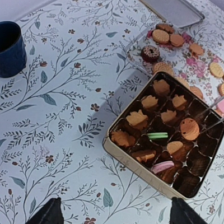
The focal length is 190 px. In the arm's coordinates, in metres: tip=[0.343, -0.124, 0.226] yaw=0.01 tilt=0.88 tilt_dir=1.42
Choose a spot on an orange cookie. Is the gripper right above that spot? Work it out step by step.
Orange cookie: at (190, 129)
Where the gripper would land: (92, 197)
Error right in the picture ≈ 0.164 m
Error up in the picture ≈ 0.112 m
Picture right, in the arm's axes = (cos(yaw), sin(yaw)) = (cos(0.01), sin(0.01)) = (1.000, 0.010)
Picture up, in the arm's axes = (-sin(yaw), cos(yaw)) = (-0.010, 1.000)
Move = error right × picture right + error up × picture up = 0.164 × (1.000, 0.010) + 0.112 × (-0.010, 1.000) = (0.163, 0.114) m
Target = tip + move = (0.343, -0.124) + (0.163, 0.114) = (0.506, -0.010) m
Distance to move = √(0.163² + 0.114²) = 0.199 m
Lined up (within 0.02 m)? 0.199 ≥ 0.02, so no
